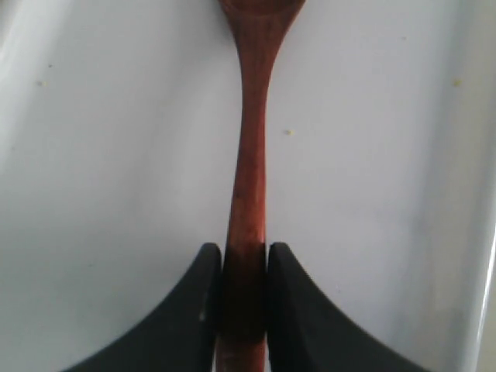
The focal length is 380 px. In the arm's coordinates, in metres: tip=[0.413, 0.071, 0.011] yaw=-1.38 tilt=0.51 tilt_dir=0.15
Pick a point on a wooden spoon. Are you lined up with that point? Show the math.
Wooden spoon: at (249, 171)
Spot straight below the gripper: (244, 271)
Offset right in the picture ≈ 0.001 m
Offset up in the picture ≈ 0.030 m
Picture right, in the arm's axes = (cos(yaw), sin(yaw)) = (cos(-1.38), sin(-1.38)) = (0.190, -0.982)
Picture up, in the arm's axes = (-sin(yaw), cos(yaw)) = (0.982, 0.190)
Move = offset right × picture right + offset up × picture up = 0.001 × (0.190, -0.982) + 0.030 × (0.982, 0.190) = (0.030, 0.005) m
New position = tip + move = (0.413, 0.071) + (0.030, 0.005) = (0.443, 0.076) m
Distance to move = √(0.030² + 0.005²) = 0.030 m
Lined up (within 0.02 m)? 0.030 ≥ 0.02, so no
